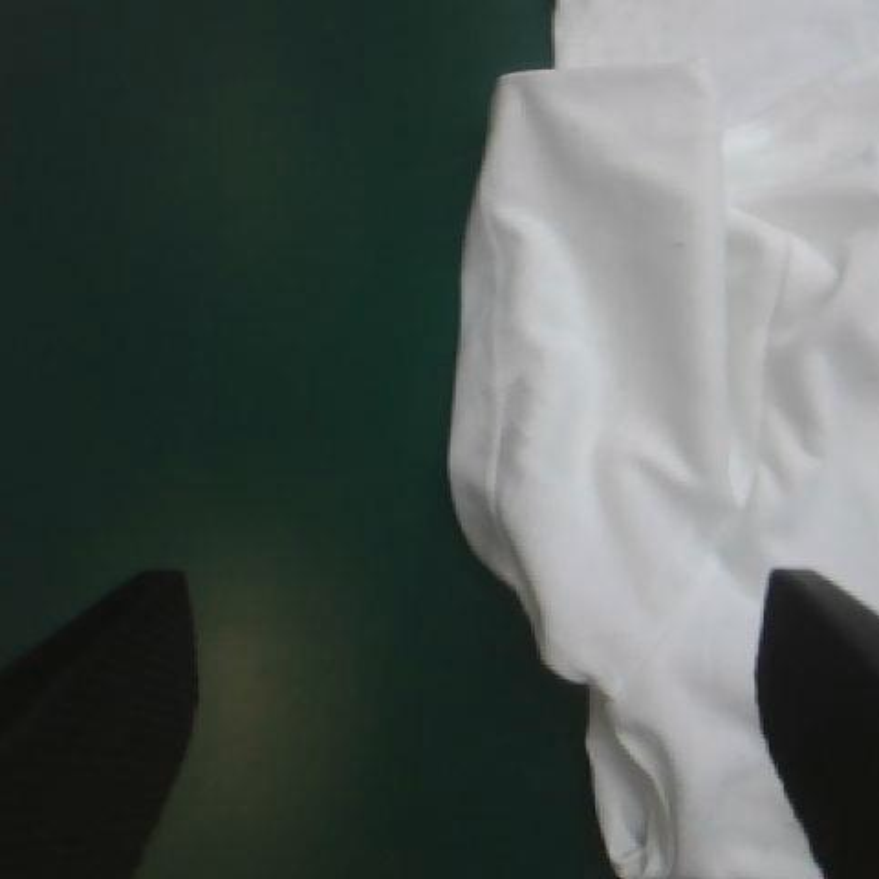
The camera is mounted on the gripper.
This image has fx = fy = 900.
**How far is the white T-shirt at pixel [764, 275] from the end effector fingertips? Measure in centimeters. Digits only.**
20.7

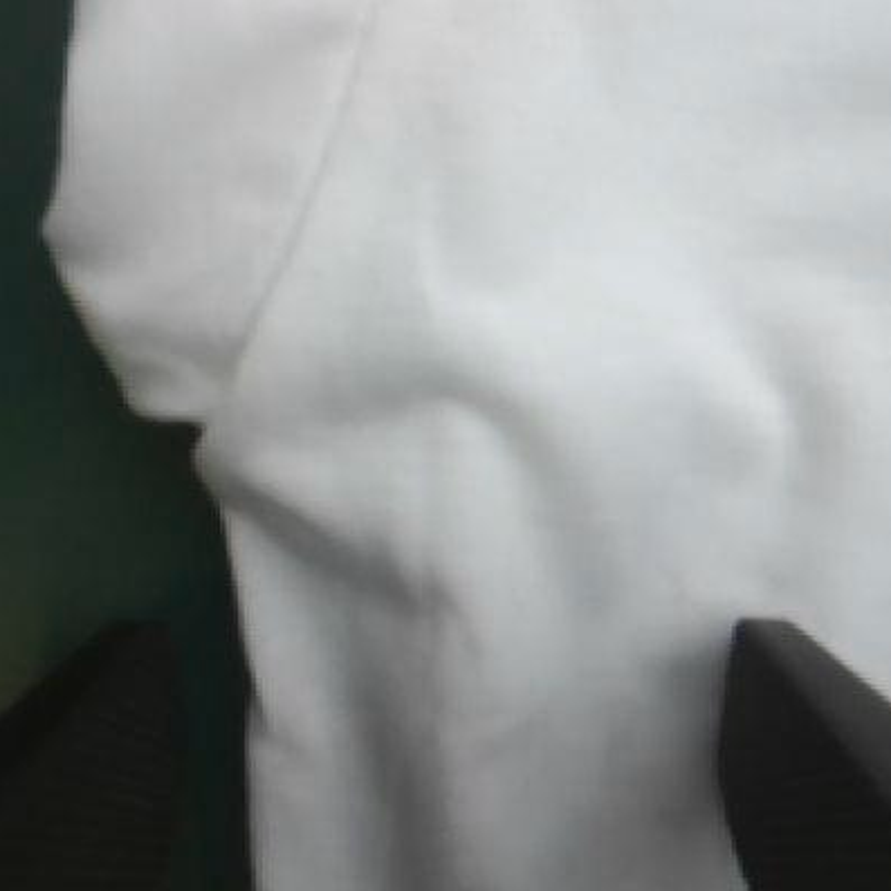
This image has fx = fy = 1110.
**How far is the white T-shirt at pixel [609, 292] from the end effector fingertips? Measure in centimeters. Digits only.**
4.7

